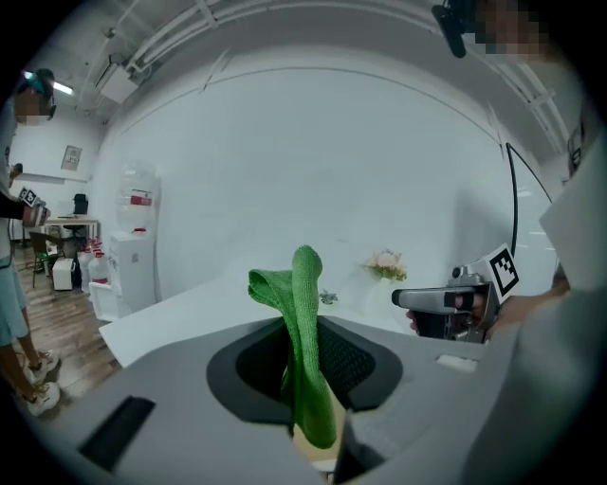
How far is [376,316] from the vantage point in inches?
21.43

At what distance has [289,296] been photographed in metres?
0.104

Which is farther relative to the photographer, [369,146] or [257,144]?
[257,144]

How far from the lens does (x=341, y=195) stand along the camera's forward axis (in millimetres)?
640

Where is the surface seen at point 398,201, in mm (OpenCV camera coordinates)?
(464, -201, 603)

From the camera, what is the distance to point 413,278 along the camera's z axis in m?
0.607

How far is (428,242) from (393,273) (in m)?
0.317

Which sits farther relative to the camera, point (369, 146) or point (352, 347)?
point (369, 146)

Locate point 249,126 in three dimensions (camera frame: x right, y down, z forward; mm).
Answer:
(-319, -702, 691)

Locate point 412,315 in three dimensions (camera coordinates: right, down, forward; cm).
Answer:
(17.3, 11.7, 18.0)

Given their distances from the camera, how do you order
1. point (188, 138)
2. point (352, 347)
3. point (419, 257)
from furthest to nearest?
point (188, 138) → point (419, 257) → point (352, 347)

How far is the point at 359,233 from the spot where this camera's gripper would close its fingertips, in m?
0.592

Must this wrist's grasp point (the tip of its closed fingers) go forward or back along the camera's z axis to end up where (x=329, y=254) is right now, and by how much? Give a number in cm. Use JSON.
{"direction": "forward", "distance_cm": 54.7}

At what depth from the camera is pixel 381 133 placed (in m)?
0.592

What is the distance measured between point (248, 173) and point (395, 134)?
825 mm

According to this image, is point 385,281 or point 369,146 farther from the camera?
point 369,146

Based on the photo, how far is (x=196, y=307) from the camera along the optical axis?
41.2 centimetres

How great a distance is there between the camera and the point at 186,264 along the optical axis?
2.571ft

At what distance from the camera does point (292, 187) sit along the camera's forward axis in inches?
26.40

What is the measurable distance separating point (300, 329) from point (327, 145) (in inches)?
31.00

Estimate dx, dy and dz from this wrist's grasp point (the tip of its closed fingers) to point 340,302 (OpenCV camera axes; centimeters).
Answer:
(17.7, 24.1, 54.5)

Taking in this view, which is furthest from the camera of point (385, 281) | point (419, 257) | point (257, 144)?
point (257, 144)

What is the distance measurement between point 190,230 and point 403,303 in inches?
41.65

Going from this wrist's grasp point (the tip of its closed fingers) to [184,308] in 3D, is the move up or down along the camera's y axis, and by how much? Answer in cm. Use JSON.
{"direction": "down", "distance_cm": 17.1}

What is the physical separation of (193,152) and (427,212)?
149.7 centimetres

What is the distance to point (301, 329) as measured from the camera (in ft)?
0.310

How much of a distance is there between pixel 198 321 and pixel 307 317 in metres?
0.456
